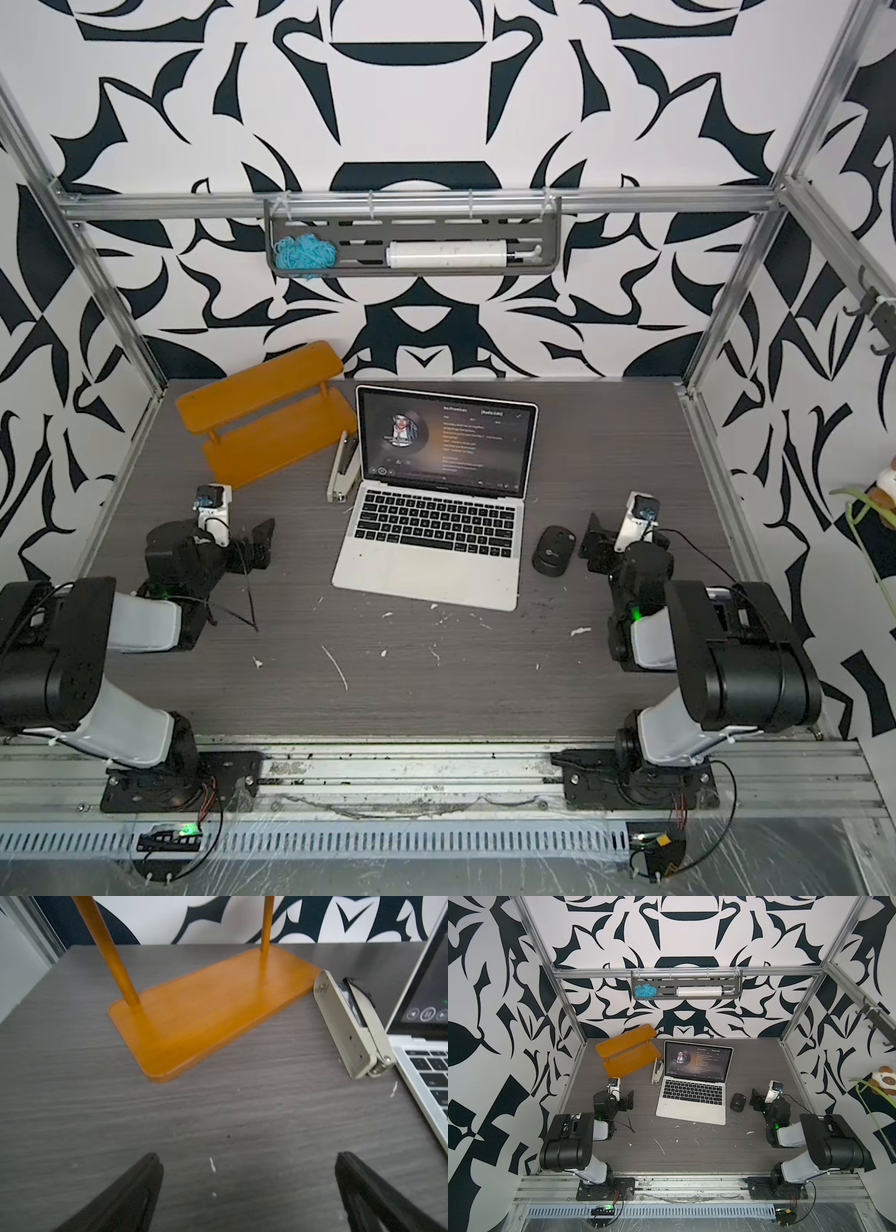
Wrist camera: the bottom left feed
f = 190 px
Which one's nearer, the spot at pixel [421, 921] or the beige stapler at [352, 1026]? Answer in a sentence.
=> The beige stapler at [352, 1026] is the nearer one.
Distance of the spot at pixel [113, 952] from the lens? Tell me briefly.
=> Around 18.1 cm.
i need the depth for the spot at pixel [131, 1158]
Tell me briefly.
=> Roughly 15.2 cm.
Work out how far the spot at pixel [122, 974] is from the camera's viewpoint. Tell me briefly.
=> Roughly 20.0 cm from the viewpoint.
